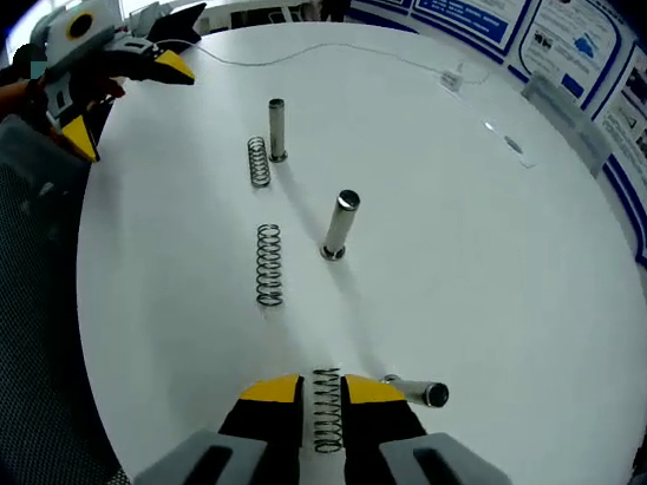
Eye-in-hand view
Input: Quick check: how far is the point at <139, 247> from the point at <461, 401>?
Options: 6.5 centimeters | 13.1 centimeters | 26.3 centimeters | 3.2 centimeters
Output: 26.3 centimeters
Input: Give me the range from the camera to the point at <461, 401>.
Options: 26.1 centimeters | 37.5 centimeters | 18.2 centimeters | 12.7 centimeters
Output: 12.7 centimeters
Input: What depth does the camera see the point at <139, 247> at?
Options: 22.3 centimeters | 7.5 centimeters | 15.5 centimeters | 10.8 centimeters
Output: 15.5 centimeters
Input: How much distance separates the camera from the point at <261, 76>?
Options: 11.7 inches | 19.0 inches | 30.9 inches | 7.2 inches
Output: 11.7 inches
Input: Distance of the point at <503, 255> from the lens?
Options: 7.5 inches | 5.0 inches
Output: 7.5 inches
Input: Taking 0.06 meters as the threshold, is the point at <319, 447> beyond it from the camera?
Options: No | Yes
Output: Yes
